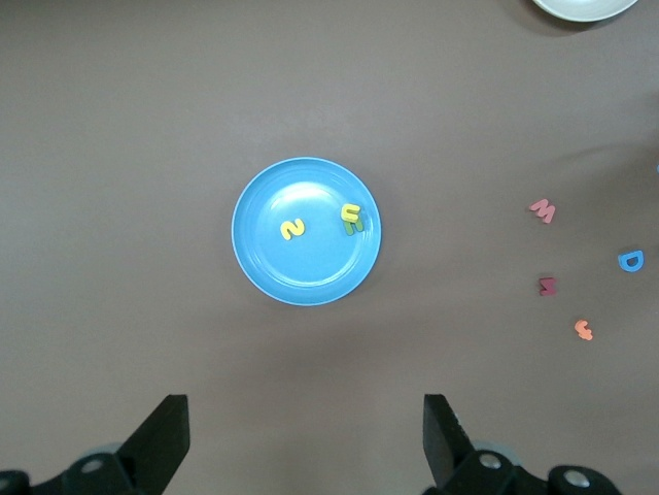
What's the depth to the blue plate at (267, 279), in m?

0.55 meters

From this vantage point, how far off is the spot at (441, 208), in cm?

56 centimeters

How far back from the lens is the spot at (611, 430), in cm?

61 centimeters

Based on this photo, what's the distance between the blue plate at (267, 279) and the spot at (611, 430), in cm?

57 centimeters

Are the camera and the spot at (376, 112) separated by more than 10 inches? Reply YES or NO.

YES

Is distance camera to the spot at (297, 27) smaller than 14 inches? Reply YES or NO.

NO

